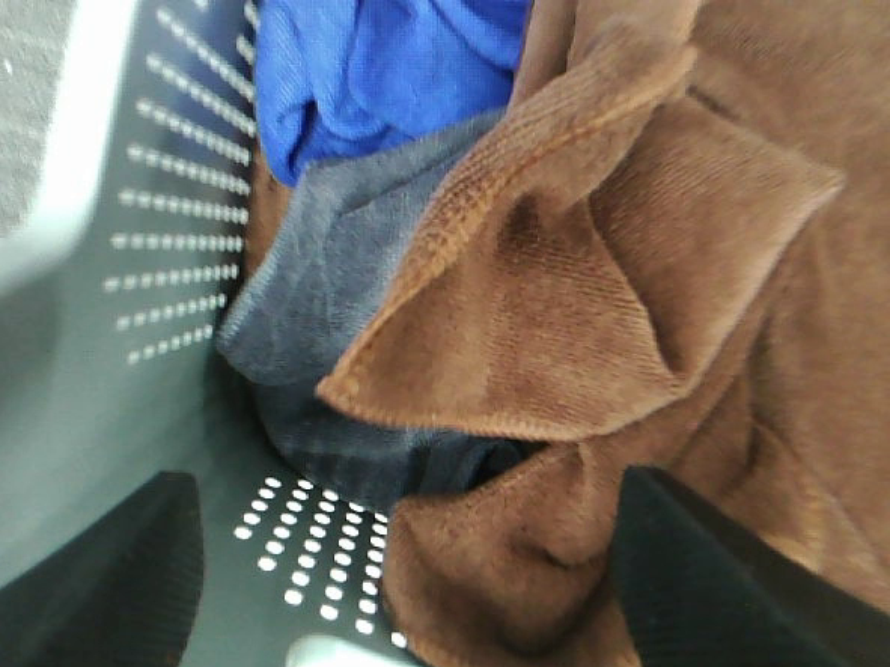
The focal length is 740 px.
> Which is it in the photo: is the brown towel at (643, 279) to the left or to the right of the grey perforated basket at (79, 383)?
Right
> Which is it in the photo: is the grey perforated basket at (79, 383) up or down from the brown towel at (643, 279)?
Down
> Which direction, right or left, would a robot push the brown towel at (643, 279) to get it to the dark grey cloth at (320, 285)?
Left
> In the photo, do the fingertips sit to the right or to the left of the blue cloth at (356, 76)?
Right
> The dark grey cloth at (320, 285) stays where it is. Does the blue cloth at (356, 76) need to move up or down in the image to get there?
Down
